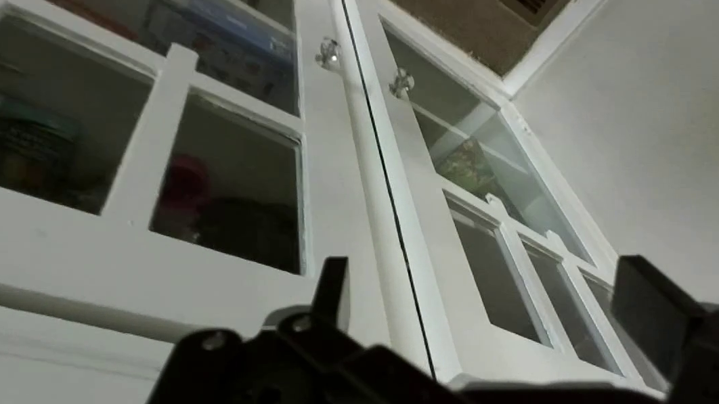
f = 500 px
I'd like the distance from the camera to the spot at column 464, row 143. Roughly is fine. Approximately 0.85 m
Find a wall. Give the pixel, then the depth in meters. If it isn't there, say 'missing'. column 692, row 116, 0.80 m
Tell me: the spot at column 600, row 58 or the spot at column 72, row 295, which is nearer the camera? The spot at column 72, row 295
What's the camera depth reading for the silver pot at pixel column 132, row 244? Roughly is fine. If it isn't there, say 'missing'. missing
